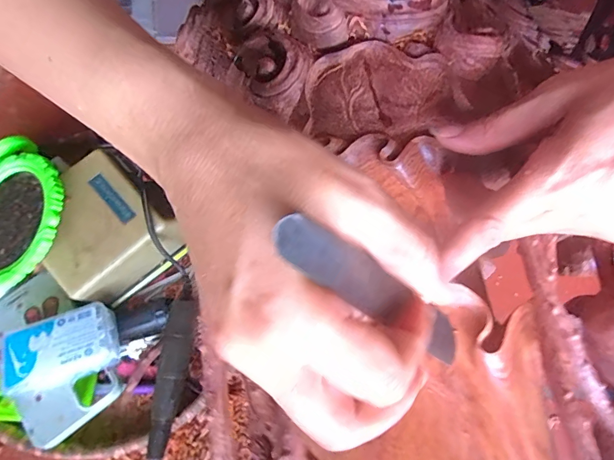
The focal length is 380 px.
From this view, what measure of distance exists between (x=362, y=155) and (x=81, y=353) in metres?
0.303

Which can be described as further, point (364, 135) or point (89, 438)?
point (89, 438)

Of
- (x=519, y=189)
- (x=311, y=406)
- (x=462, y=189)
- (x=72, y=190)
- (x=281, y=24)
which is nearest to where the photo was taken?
(x=311, y=406)

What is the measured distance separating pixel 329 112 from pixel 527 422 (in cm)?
20.0

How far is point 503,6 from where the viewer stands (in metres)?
0.264

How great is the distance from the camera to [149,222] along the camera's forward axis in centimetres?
37.9

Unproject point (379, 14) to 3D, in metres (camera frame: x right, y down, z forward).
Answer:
(0.047, -0.139, 0.242)

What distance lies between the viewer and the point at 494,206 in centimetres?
15.7

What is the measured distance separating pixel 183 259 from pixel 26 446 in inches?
8.60

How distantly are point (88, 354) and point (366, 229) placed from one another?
0.325m

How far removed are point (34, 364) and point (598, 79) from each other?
1.462 feet

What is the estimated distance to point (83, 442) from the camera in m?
0.386

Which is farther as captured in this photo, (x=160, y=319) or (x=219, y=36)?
(x=160, y=319)

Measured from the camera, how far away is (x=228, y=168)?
12.1cm

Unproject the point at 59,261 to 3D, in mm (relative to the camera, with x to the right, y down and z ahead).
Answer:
(-225, 29, 373)

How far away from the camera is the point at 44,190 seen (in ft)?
1.200

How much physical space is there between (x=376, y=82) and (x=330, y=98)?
0.099ft

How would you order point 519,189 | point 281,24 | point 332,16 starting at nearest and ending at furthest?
point 519,189 < point 332,16 < point 281,24

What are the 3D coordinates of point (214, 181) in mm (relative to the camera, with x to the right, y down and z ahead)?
(-28, -15, 121)

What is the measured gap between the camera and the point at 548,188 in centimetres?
14.8

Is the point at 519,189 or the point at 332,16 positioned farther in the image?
the point at 332,16

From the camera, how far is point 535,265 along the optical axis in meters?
0.188

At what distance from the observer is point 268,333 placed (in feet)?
0.354
